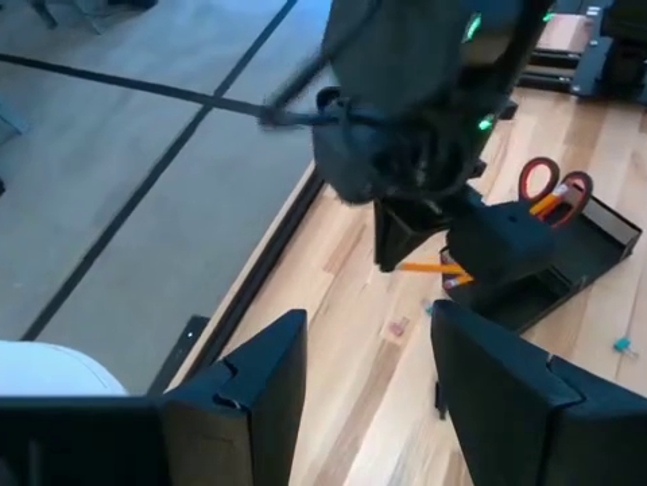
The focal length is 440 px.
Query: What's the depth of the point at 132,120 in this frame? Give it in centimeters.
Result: 240.2 centimeters.
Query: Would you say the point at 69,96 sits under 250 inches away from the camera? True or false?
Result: True.
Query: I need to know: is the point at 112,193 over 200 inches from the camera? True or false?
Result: False.
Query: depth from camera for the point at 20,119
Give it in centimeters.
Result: 264.5 centimeters.
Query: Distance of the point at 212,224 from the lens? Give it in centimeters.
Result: 186.0 centimeters.
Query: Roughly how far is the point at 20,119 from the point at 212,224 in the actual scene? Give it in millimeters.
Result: 1698 millimeters.
